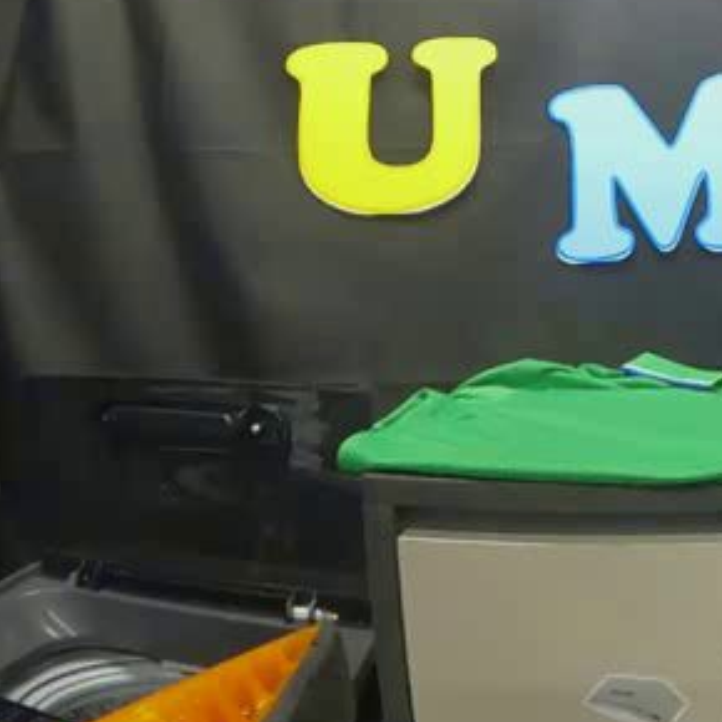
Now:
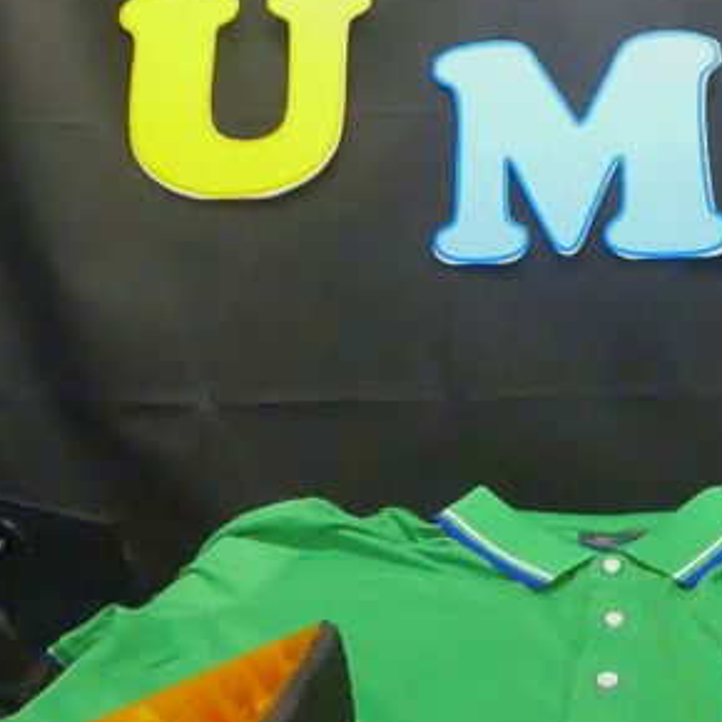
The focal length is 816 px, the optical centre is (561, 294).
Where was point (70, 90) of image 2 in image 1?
[242, 124]
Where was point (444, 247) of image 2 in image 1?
[565, 250]
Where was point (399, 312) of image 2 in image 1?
[530, 303]
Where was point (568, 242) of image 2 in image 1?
[667, 241]
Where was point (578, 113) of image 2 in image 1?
[668, 139]
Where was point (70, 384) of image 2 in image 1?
[245, 367]
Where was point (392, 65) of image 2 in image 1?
[516, 106]
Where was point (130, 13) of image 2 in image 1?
[295, 63]
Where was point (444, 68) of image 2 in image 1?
[558, 107]
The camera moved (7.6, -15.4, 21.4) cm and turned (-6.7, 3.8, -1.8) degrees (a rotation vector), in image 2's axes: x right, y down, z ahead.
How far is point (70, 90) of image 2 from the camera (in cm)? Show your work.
Same point in image 1: (242, 124)
Lens distortion: too large to triangulate
Depth by eye ≈ 90.3 cm
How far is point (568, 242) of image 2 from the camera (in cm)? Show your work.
Same point in image 1: (667, 241)
Lens distortion: too large to triangulate
Depth by eye ≈ 97.9 cm
